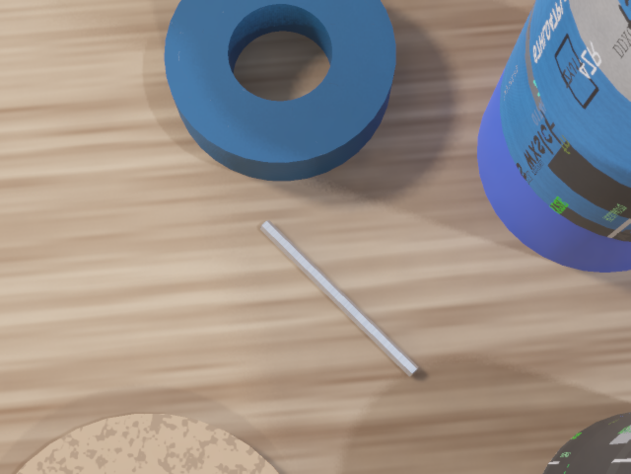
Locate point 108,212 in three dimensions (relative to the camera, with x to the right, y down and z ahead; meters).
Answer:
(-0.065, -0.008, 0.303)

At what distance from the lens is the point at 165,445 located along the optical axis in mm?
282

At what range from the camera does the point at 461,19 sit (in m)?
0.318

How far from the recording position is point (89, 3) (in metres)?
0.320

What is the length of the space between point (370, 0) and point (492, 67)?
0.154ft

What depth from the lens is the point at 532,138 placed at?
243 mm

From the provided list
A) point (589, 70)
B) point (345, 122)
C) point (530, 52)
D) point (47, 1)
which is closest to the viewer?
point (589, 70)

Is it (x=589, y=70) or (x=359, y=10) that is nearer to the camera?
(x=589, y=70)

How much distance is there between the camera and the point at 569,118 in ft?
0.712

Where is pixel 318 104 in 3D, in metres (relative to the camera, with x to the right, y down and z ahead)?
(0.001, -0.040, 0.291)

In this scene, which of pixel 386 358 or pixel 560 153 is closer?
pixel 560 153

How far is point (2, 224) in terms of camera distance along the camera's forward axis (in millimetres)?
302

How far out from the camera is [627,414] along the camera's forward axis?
26.4 cm

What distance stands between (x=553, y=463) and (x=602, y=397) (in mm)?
29

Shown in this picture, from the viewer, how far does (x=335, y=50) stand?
0.967 ft

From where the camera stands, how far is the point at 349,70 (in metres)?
0.293

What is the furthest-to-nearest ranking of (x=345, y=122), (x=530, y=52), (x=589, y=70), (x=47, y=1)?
(x=47, y=1) → (x=345, y=122) → (x=530, y=52) → (x=589, y=70)

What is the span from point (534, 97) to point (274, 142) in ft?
0.283

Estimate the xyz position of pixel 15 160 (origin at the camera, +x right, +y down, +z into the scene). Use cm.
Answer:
(-9.5, -2.4, 30.7)

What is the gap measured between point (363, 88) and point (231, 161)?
1.81 inches

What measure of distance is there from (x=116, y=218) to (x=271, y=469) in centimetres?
9.1

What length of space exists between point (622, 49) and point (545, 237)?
4.29 inches

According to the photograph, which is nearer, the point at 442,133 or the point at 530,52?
the point at 530,52
